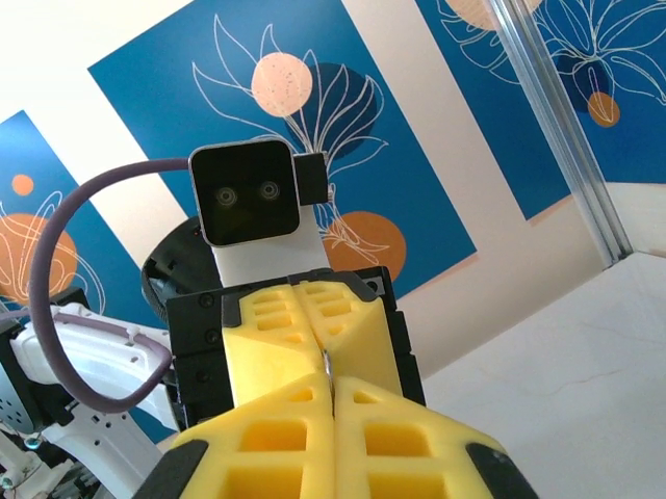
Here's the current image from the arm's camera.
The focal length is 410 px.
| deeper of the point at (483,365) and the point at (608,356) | The point at (483,365). |
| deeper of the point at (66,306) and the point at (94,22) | The point at (94,22). |
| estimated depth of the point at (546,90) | 69.5 cm. |
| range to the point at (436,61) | 69.4 cm. |
